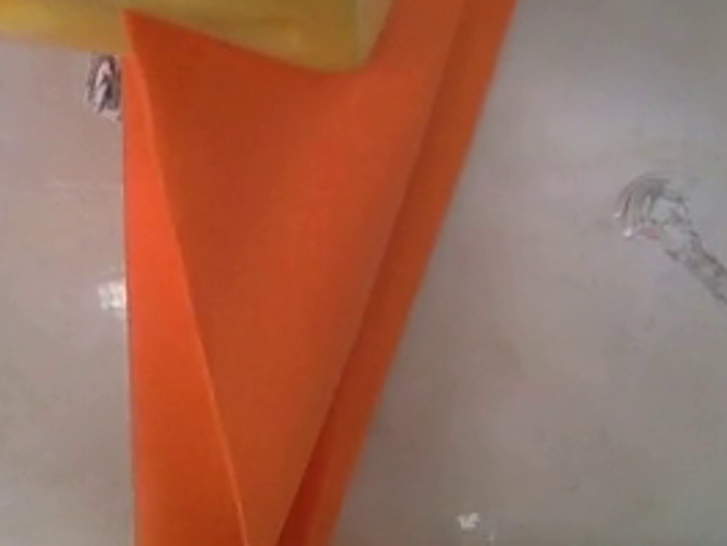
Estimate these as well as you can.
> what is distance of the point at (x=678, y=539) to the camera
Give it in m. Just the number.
0.103
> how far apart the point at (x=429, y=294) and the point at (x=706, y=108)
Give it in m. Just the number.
0.033
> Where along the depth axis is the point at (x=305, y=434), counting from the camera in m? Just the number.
0.092
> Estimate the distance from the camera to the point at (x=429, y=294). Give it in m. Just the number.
0.104
